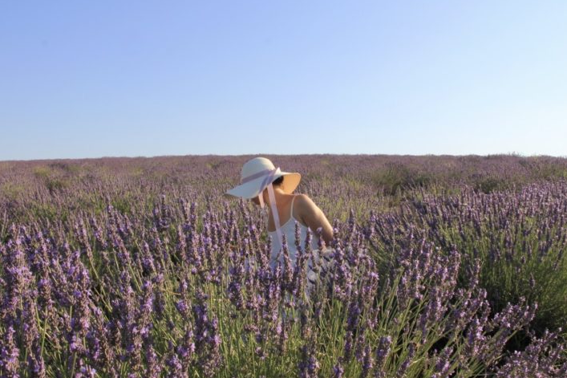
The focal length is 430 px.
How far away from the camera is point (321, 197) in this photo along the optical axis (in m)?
5.31

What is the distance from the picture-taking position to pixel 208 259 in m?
1.89

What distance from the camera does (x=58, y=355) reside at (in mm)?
1499

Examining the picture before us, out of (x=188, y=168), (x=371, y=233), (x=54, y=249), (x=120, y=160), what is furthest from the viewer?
(x=120, y=160)

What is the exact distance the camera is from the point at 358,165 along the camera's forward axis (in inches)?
457

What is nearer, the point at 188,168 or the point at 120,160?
the point at 188,168

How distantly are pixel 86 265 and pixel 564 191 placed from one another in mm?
4859

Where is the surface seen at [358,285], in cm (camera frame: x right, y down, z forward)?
(37, 48, 218)

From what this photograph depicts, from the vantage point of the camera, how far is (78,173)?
9.73m

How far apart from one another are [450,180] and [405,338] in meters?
6.59

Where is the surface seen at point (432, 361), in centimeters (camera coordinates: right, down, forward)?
(57, 66, 169)

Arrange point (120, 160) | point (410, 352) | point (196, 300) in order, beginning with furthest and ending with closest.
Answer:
point (120, 160), point (196, 300), point (410, 352)

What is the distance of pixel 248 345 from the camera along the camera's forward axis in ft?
5.25

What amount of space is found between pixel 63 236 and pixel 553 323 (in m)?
3.17

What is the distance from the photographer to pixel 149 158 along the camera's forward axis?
20116mm

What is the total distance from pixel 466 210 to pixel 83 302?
2.82 metres

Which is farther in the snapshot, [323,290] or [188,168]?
[188,168]

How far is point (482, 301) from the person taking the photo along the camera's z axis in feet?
6.49

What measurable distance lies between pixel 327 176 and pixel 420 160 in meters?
5.73

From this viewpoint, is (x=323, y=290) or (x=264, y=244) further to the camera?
(x=264, y=244)

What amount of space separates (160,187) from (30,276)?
4877 millimetres

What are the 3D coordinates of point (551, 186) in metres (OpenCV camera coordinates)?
(3.07, -0.03, 5.11)

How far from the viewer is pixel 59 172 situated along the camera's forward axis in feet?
35.6
